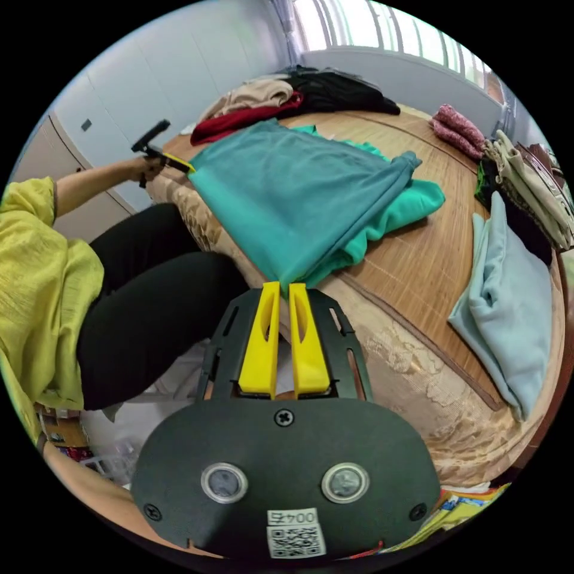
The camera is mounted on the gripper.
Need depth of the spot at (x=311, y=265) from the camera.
Approx. 7.5 in
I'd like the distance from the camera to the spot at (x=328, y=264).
Approx. 8.6 in
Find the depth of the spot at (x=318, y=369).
Approx. 2.6 in
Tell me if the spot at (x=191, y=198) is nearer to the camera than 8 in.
Nope
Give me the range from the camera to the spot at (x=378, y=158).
Approx. 12.1 in
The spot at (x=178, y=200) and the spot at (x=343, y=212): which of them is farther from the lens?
The spot at (x=178, y=200)
